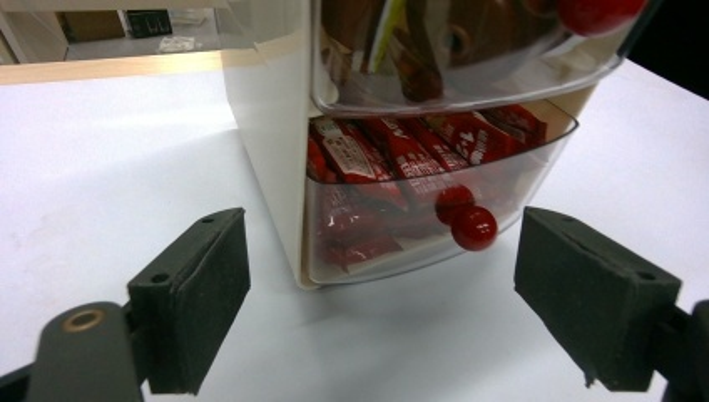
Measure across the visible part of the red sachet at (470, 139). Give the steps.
True span ~ 1.7 cm
Endpoints: (461, 154), (482, 120)
Span in the image = sqrt((482 - 461)**2 + (154 - 120)**2) = 40 px
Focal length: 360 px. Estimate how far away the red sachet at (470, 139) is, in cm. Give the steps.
Depth = focal length * true span / span in the image = 360 * 1.7 / 40 = 15.3 cm
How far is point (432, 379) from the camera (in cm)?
15.2
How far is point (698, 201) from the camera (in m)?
0.26
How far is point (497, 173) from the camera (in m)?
0.15
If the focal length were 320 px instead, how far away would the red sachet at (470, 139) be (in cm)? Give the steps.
Depth = focal length * true span / span in the image = 320 * 1.7 / 40 = 13.6 cm
